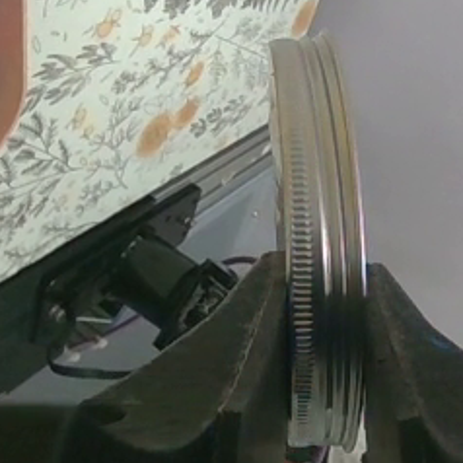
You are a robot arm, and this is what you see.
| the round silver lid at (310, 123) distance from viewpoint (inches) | 5.1 |
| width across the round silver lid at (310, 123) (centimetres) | 1.3 |
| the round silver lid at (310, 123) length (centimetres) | 7.3 |
